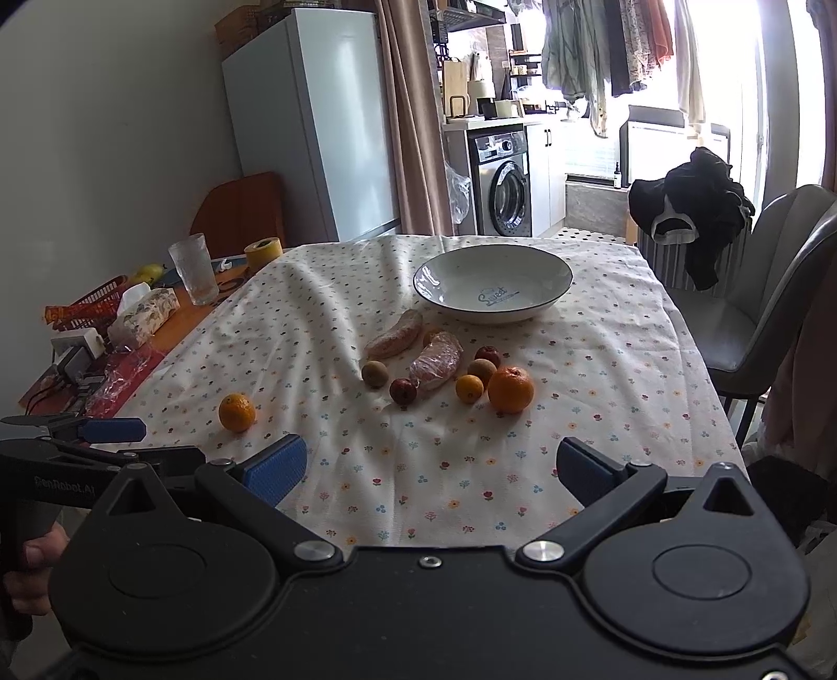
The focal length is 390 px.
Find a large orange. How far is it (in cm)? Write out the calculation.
Position in the image: (510, 390)
Endpoints: (510, 366), (510, 414)
Span in the image = 414 − 366 = 48 px
Real span ≈ 4.2 cm
Depth = focal length × real span ÷ span in the image = 390 × 4.2 ÷ 48 = 34.1 cm
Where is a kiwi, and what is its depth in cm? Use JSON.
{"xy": [374, 374], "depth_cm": 38.4}
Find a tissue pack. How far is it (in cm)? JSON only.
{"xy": [144, 312], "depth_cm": 56.7}
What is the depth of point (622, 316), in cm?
44.0
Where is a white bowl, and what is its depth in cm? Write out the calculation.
Position in the image: (492, 283)
Endpoints: (414, 288), (572, 280)
Span in the image = √((572 − 414)² + (288 − 280)²) = 158 px
Real span ≈ 19.9 cm
Depth = focal length × real span ÷ span in the image = 390 × 19.9 ÷ 158 = 49.1 cm
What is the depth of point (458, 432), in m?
0.328
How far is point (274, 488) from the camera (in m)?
0.104
